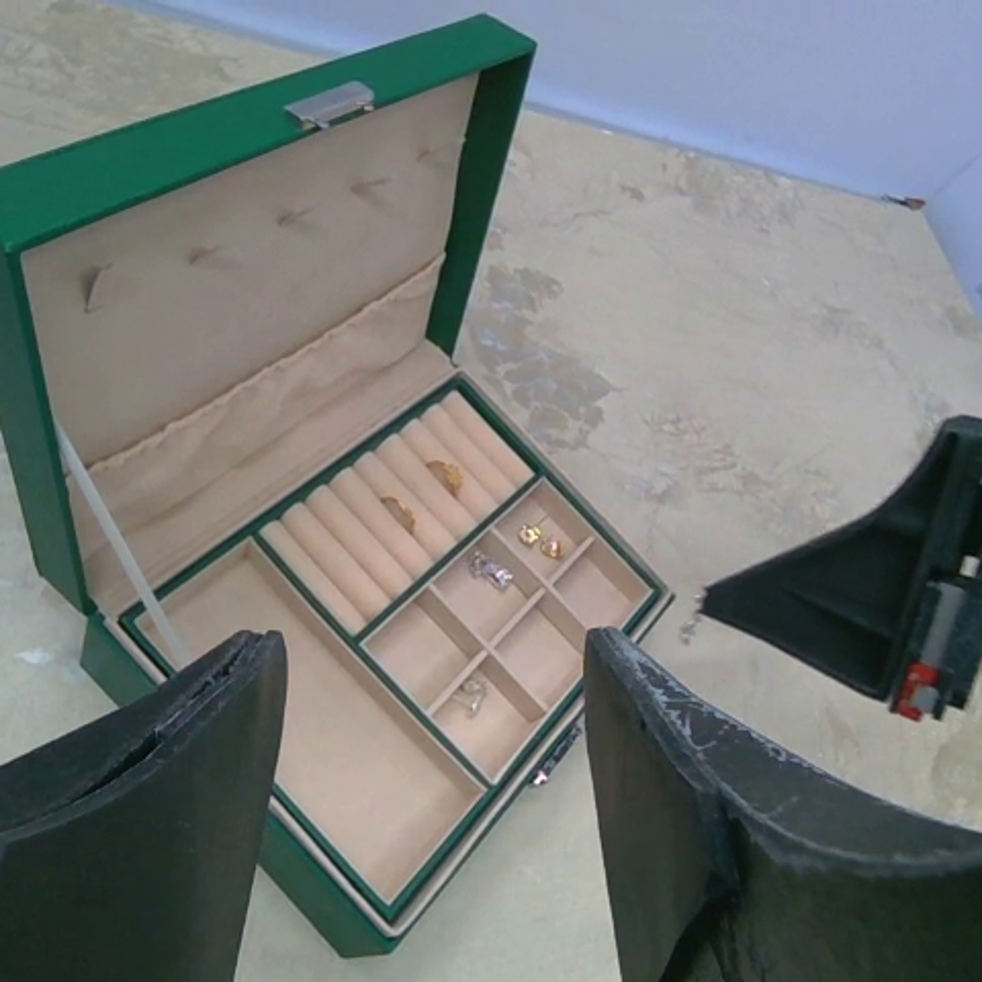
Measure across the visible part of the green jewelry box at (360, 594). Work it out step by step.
Real size: about 29.0 cm
Opposite edges: (229, 94), (438, 892)
Size in pixels = sqrt((438 - 229)^2 + (892 - 94)^2) = 825 px
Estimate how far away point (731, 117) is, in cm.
80.1
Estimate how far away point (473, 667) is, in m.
0.396
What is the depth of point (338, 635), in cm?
37.3
